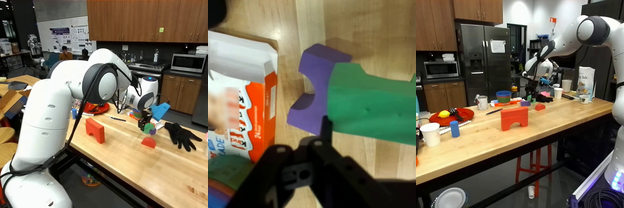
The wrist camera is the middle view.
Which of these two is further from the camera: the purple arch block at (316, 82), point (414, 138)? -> the purple arch block at (316, 82)
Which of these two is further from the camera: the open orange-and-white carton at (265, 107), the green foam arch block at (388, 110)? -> the open orange-and-white carton
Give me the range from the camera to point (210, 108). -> 25.7 centimeters
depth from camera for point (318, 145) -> 11.8 centimeters
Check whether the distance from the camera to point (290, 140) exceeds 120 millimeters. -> yes
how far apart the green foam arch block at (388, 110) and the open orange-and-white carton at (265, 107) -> 14.3 centimeters
